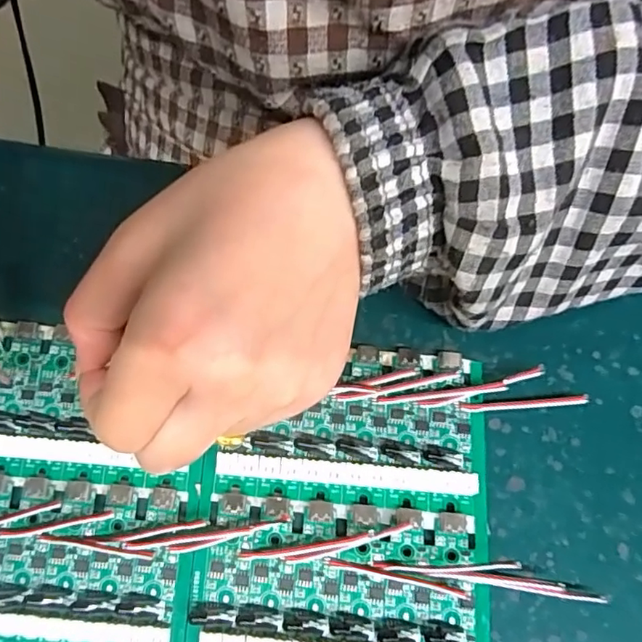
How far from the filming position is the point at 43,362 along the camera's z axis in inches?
8.25

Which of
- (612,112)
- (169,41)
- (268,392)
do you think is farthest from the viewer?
(169,41)

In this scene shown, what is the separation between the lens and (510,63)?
0.600ft

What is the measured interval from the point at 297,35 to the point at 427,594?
0.201 m

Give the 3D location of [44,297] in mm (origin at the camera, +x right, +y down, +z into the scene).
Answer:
(-118, -10, 224)

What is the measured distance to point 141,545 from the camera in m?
0.185

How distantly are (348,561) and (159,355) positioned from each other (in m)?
0.106

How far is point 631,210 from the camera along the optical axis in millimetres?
200

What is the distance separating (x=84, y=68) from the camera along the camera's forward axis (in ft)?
1.683

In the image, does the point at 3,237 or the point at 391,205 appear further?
the point at 3,237

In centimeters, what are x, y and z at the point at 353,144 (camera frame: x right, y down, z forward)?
(0.8, -5.1, 17.9)

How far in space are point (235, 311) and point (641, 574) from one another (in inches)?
6.96

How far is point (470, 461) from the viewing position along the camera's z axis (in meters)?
0.216

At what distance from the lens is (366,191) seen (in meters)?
0.180

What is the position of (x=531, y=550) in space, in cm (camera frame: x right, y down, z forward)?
(7.7, 8.6, 20.8)

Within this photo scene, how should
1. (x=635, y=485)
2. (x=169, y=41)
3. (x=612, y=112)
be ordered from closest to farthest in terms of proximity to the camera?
(x=612, y=112)
(x=635, y=485)
(x=169, y=41)

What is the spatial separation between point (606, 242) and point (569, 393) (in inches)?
2.37

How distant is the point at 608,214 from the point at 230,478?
0.155 meters

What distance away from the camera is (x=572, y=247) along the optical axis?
210mm

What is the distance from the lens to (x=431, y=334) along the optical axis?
0.780 ft

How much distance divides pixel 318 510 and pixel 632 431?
128 millimetres

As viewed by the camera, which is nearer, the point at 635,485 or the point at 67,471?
the point at 67,471
